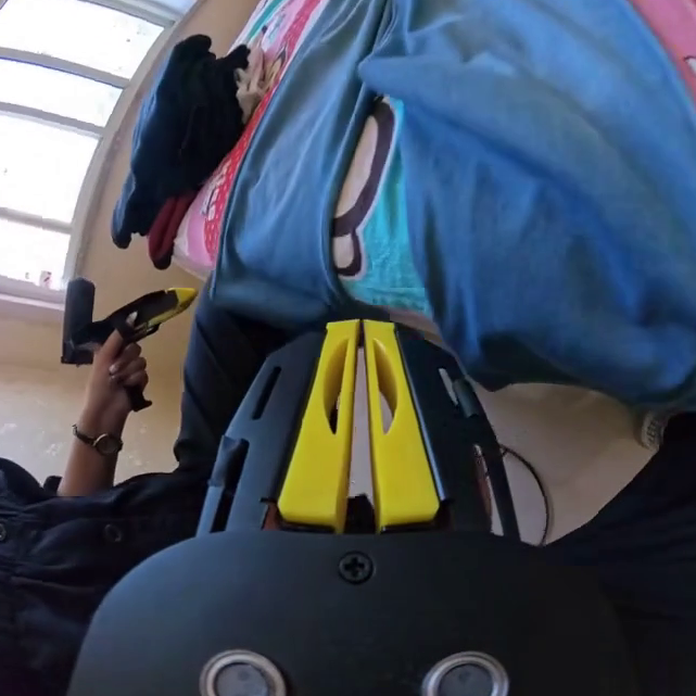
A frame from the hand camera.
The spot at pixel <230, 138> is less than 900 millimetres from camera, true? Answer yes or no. Yes
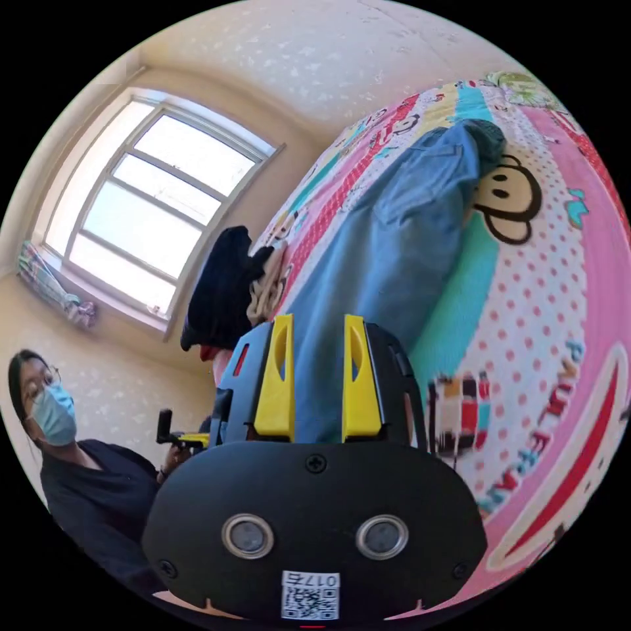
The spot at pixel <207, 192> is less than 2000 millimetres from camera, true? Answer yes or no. Yes
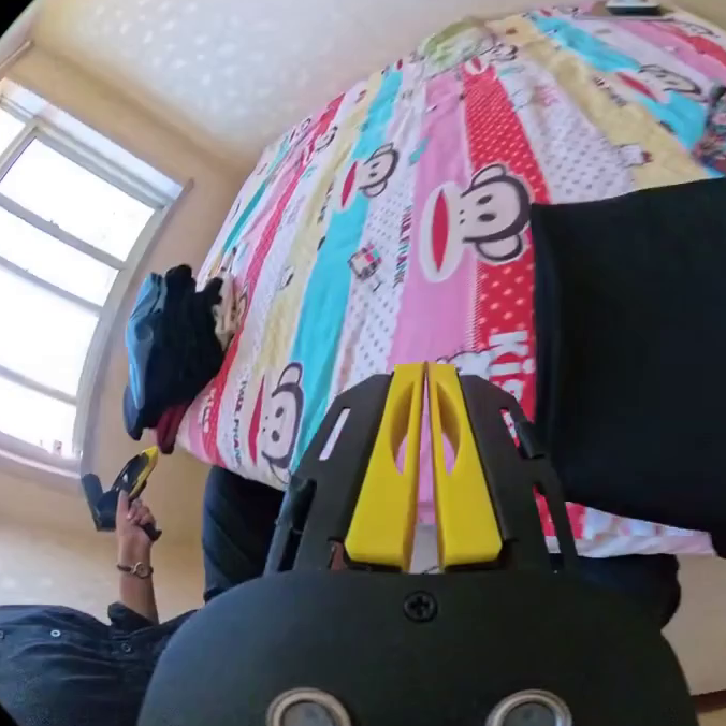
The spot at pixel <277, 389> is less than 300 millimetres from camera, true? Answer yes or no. No
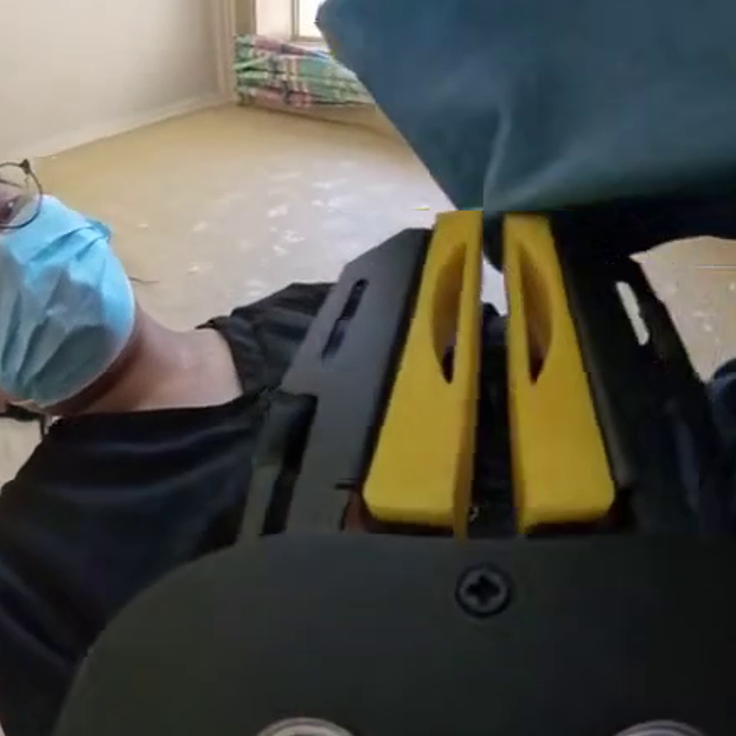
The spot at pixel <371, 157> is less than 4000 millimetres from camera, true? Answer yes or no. Yes
